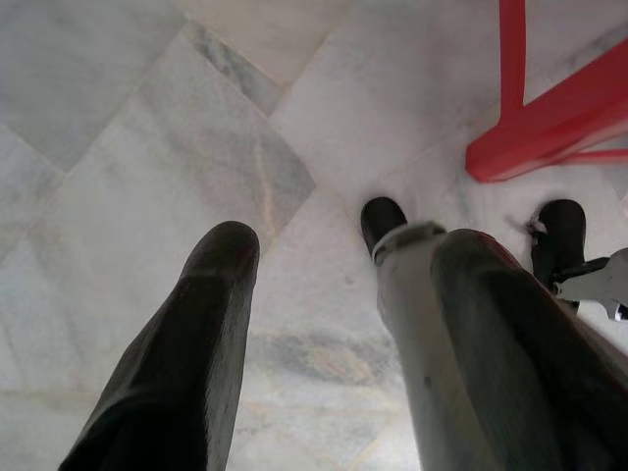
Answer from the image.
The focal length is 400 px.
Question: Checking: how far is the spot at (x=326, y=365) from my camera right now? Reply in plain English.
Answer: Roughly 0.65 meters.

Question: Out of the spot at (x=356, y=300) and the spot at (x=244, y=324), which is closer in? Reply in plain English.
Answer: Going with the spot at (x=244, y=324).

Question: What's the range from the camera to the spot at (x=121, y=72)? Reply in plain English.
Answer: Close to 0.65 meters.

